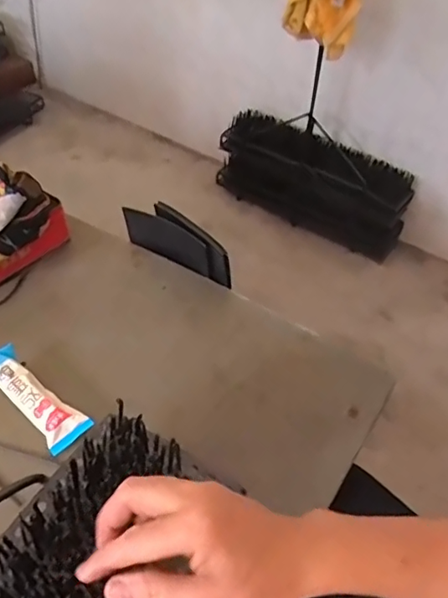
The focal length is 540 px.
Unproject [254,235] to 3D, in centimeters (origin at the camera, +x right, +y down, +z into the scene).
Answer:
(9.3, -18.9, 160.7)

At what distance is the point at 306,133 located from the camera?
1581mm

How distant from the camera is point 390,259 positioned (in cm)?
167.3

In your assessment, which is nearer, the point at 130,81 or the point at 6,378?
the point at 6,378

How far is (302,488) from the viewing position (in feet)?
1.785

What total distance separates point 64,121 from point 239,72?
30.06 inches

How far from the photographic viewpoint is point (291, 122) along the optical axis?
5.524 feet

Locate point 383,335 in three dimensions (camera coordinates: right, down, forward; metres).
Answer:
(0.424, 0.097, 1.432)

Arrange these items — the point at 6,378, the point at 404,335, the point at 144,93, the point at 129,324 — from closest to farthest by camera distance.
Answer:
the point at 6,378 < the point at 129,324 < the point at 404,335 < the point at 144,93

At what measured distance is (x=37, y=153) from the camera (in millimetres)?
2057

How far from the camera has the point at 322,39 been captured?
122.7 cm

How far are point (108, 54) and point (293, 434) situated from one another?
2.042m

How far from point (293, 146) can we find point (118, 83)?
1019 mm

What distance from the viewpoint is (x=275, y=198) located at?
5.660 ft

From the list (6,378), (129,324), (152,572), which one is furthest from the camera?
(129,324)

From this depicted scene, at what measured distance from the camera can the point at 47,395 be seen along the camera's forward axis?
57.5 centimetres

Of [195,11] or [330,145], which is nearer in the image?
[330,145]

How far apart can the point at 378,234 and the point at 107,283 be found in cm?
108.2

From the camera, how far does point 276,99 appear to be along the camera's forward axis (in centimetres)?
175.8

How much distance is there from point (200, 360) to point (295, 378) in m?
0.113

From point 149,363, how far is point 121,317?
0.297ft

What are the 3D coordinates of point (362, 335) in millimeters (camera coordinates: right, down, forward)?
(371, 98, 1441)

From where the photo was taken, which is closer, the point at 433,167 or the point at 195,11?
the point at 433,167
